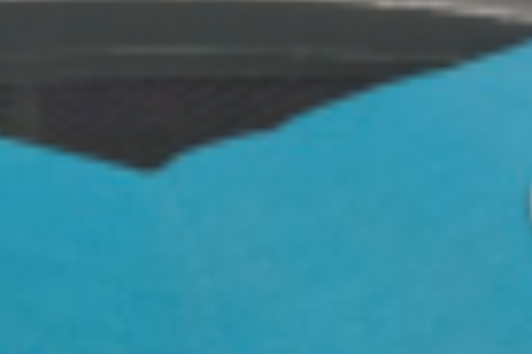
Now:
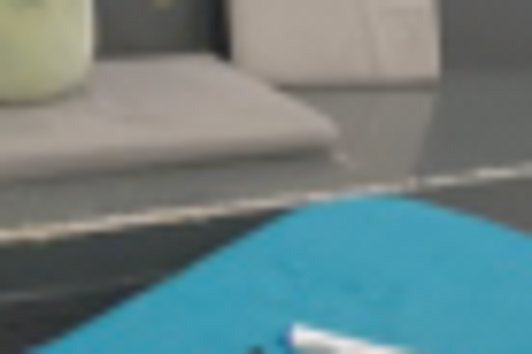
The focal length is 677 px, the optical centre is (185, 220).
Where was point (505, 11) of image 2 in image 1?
out of view
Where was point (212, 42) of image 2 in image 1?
out of view
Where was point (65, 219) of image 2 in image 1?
out of view
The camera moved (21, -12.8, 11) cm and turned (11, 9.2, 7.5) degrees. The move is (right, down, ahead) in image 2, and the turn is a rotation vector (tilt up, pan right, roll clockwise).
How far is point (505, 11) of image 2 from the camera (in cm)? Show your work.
In image 1: out of view, so can't triangulate
Depth by eye ≈ 145.0 cm
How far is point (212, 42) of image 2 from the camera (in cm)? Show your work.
In image 1: out of view, so can't triangulate
Depth by eye ≈ 123.6 cm
